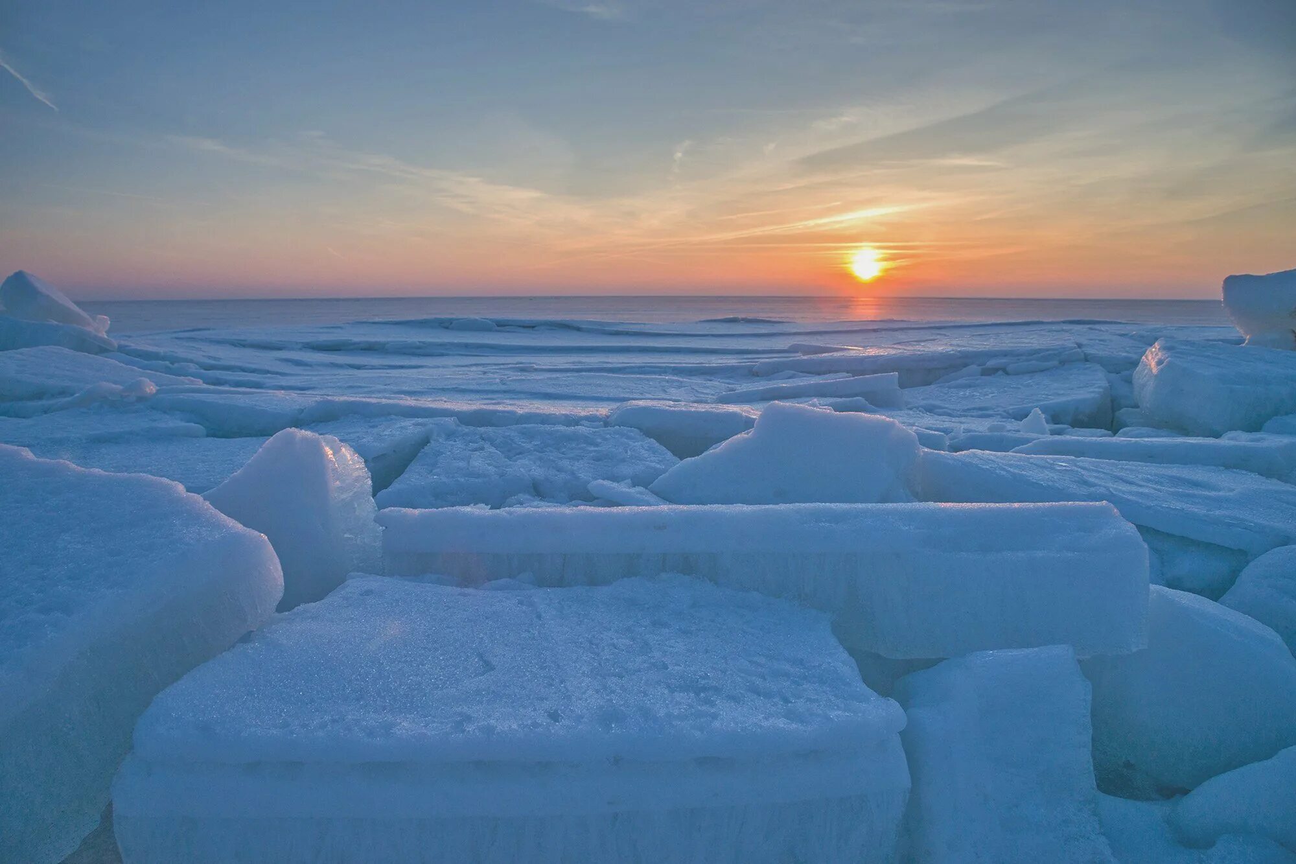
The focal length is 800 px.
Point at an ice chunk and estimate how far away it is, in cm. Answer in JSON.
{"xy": [829, 566], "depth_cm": 167.4}
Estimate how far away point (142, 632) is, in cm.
134.9
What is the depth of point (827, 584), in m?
1.672
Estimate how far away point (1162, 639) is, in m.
1.635
